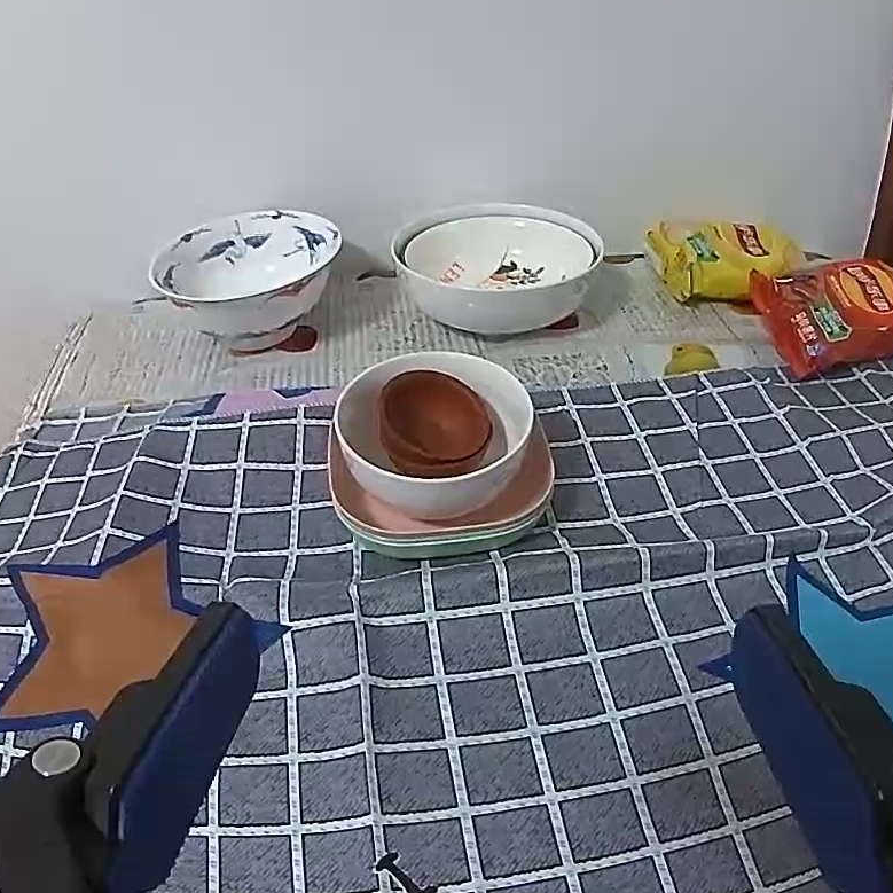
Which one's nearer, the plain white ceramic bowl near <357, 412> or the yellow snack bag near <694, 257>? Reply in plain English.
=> In this photo, of the plain white ceramic bowl near <357, 412> and the yellow snack bag near <694, 257>, the one closer to the camera is the plain white ceramic bowl.
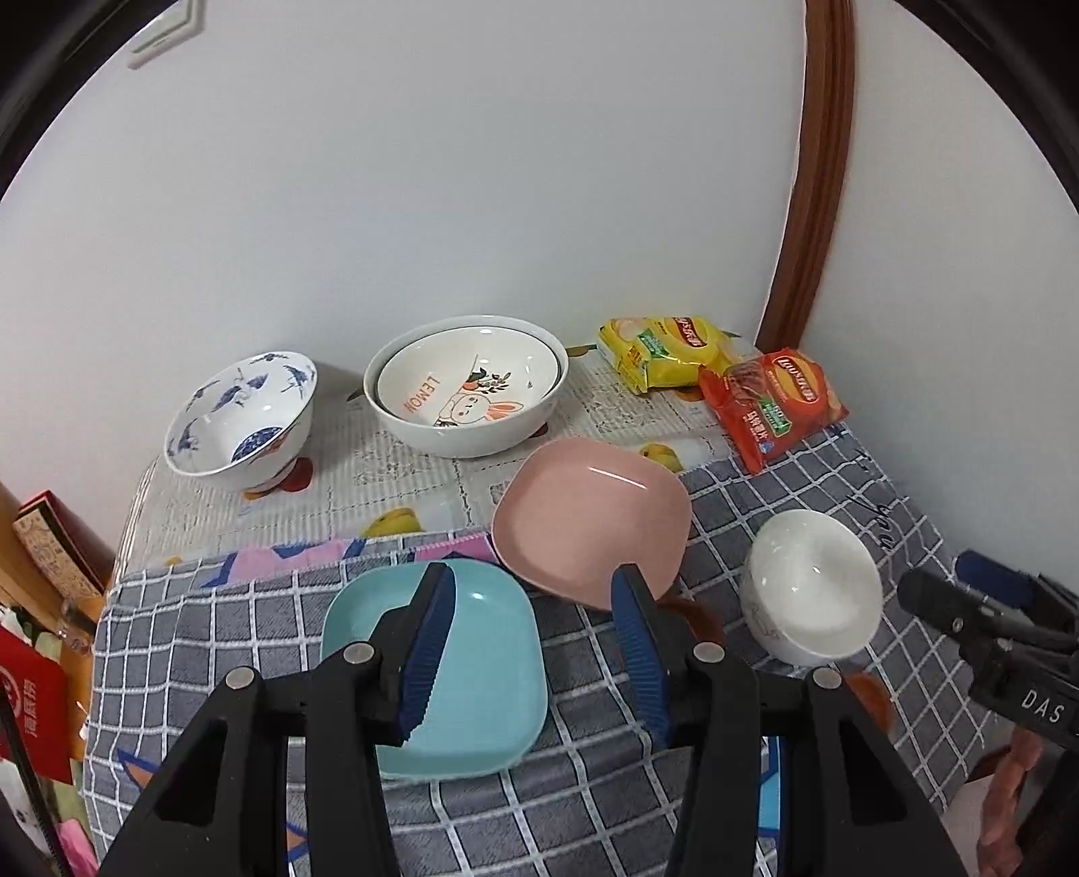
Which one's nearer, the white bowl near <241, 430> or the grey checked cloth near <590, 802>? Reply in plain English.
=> In this photo, of the white bowl near <241, 430> and the grey checked cloth near <590, 802>, the one closer to the camera is the grey checked cloth.
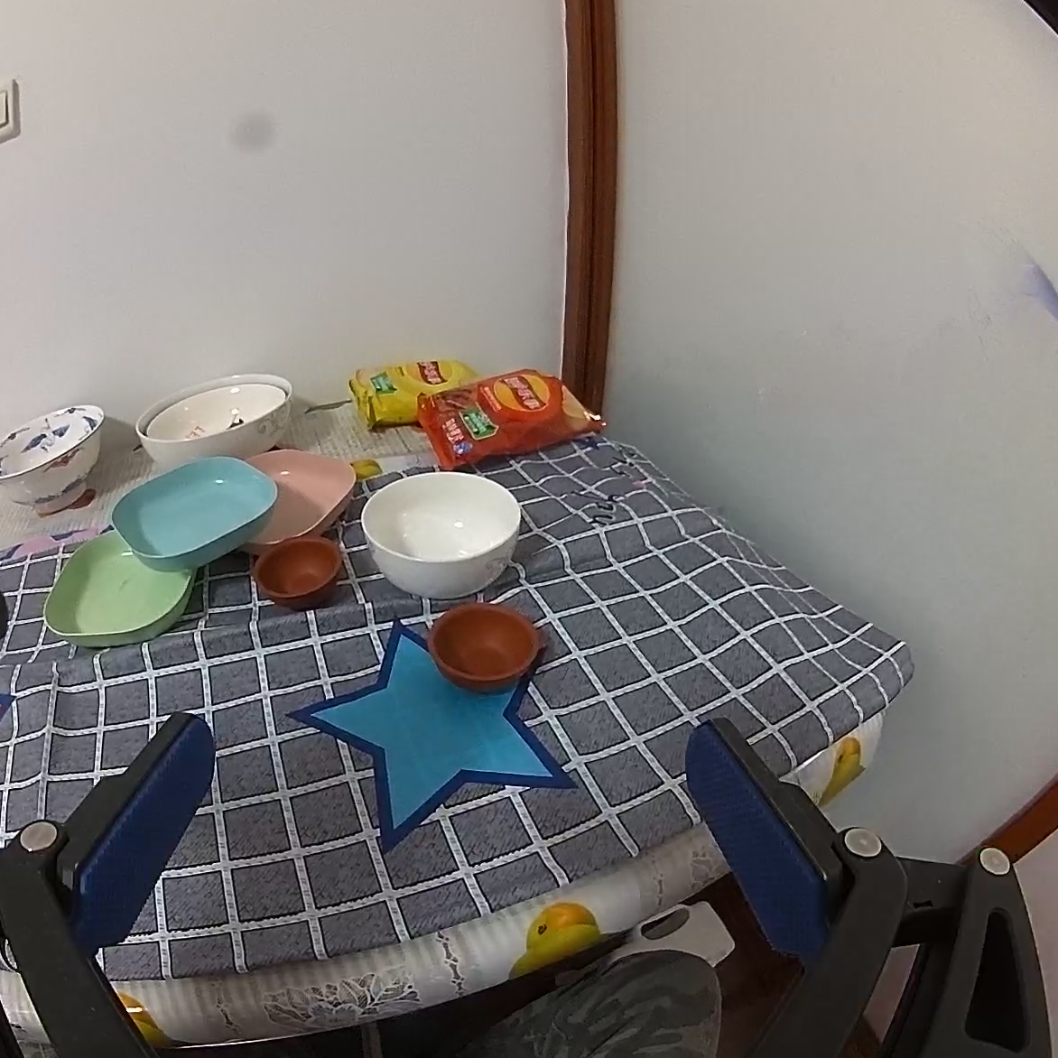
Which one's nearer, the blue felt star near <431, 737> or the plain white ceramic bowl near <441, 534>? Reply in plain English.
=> In this photo, of the blue felt star near <431, 737> and the plain white ceramic bowl near <441, 534>, the one closer to the camera is the blue felt star.
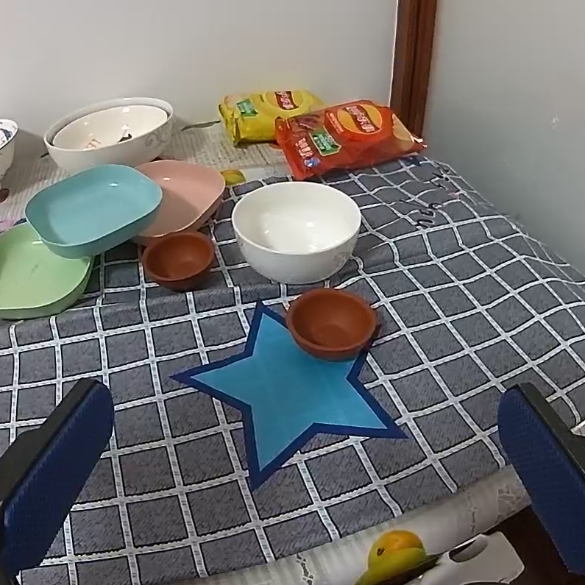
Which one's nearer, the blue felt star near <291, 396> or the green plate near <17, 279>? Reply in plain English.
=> In this photo, of the blue felt star near <291, 396> and the green plate near <17, 279>, the one closer to the camera is the blue felt star.
